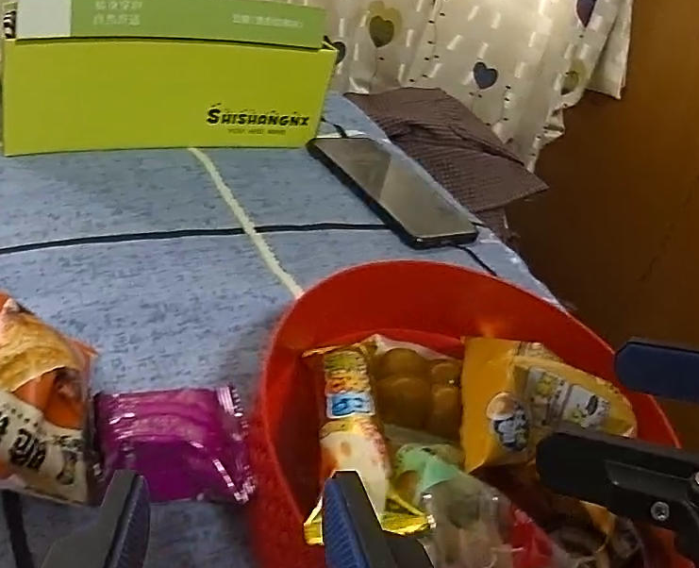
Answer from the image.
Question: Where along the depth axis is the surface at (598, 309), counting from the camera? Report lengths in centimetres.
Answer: Approximately 106.5 centimetres.

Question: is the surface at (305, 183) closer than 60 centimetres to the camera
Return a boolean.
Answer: true

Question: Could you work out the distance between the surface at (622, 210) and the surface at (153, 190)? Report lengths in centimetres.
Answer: That's roughly 89.8 centimetres.

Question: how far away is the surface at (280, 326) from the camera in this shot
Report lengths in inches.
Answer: It's about 9.0 inches away.

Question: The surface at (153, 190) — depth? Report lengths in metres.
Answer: About 0.383 metres.

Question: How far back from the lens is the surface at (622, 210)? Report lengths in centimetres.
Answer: Maybe 99.9 centimetres.

